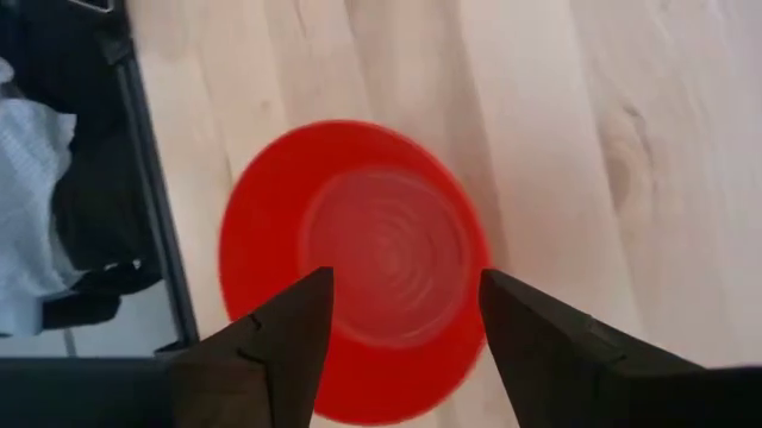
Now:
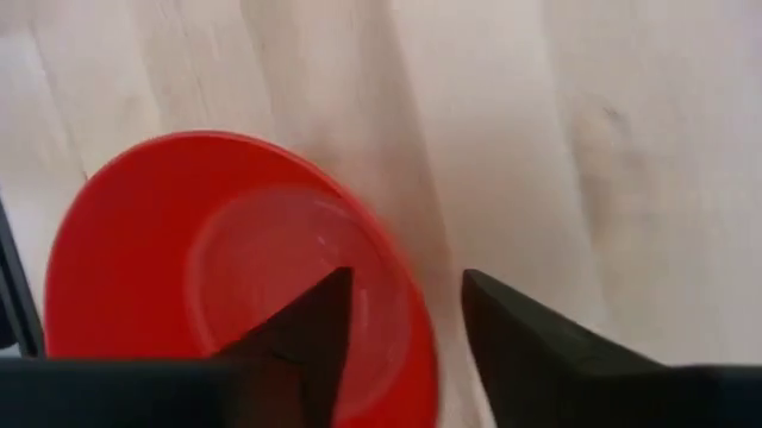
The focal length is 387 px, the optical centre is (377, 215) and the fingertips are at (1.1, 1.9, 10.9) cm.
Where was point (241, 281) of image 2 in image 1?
[340, 237]
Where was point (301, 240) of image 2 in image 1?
[389, 206]
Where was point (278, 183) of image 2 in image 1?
[374, 162]
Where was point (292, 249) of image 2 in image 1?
[381, 212]
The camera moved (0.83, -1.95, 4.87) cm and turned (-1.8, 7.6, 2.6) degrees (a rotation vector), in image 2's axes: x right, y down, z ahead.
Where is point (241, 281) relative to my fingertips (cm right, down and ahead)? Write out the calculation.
Same point in image 1: (340, 237)
Lens distortion: small
With the camera's turn undone = (340, 237) rotated by (1.8, -7.6, -2.6) degrees = (288, 228)
Parallax in y = 228 - 281 = -53 px
Pixels from centre = 228 - 215 = 13 px
Depth = (focal length × move down - pixels from centre × move ahead) / parallax = (387 × (-1.95) - 13 × 4.87) / (-53) = (-754.65 - 63.31) / (-53) = -817.96 / (-53) = 15.4 cm
Right of the camera = (x - centre x) × depth / focal length = (241 - 377) × 15.4 / 387 = -5.4 cm
Down from the camera = (y - centre y) × depth / focal length = (281 - 215) × 15.4 / 387 = 2.6 cm
Offset = (right, down, depth) - fingertips = (-5.4, 2.6, 15.4) - (1.1, 1.9, 10.9) = (-6.5, 0.7, 4.5) cm
Would closing now pinch that exact spot? no
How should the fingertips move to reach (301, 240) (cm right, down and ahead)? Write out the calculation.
Same point in image 1: (389, 206)
Lens distortion: small
With the camera's turn undone = (389, 206) rotated by (1.8, -7.6, -2.6) degrees = (337, 194)
Parallax in y = 194 - 240 = -46 px
Pixels from centre = 194 - 215 = -21 px
Depth = (focal length × move down - pixels from centre × move ahead) / parallax = (387 × (-1.95) - (-21) × 4.87) / (-46) = (-754.65 - (-102.27)) / (-46) = -652.38 / (-46) = 14.2 cm
Right of the camera = (x - centre x) × depth / focal length = (301 - 377) × 14.2 / 387 = -2.8 cm
Down from the camera = (y - centre y) × depth / focal length = (240 - 215) × 14.2 / 387 = 0.9 cm
Offset = (right, down, depth) - fingertips = (-2.8, 0.9, 14.2) - (1.1, 1.9, 10.9) = (-3.9, -1.0, 3.3) cm
Would closing now pinch that exact spot? no
